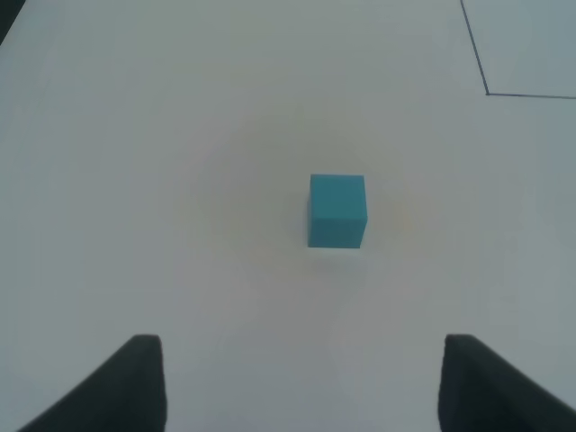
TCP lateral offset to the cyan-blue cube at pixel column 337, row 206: right: 2.9 cm
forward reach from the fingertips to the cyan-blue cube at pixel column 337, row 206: 25.2 cm
